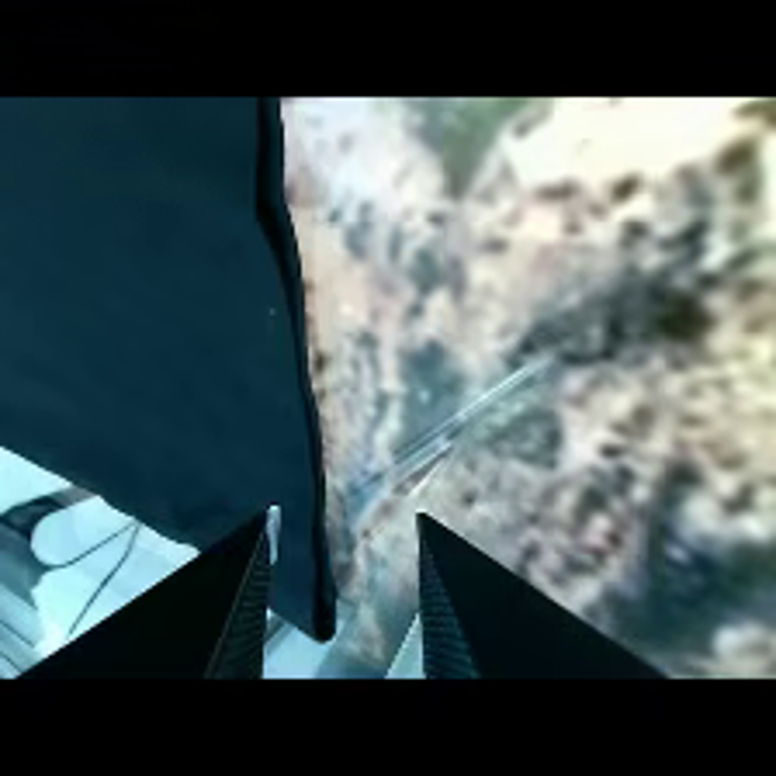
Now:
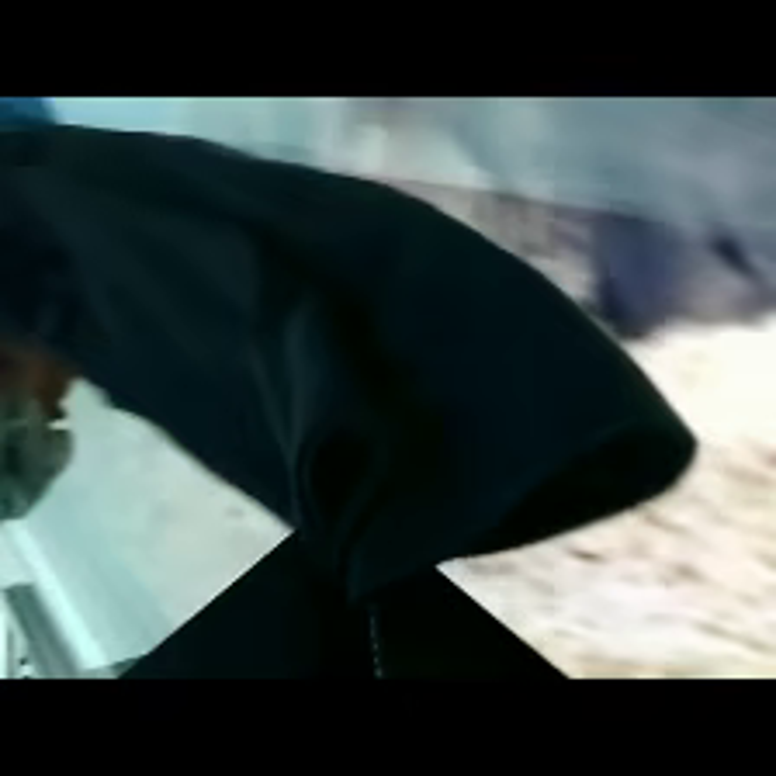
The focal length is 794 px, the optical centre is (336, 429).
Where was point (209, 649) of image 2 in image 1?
on the gripper
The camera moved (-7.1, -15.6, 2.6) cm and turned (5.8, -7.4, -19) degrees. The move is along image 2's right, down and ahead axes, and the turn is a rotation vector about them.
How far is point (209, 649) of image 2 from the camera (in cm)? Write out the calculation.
In image 1: it moves with the camera, so can't triangulate
Depth ≈ 14.6 cm
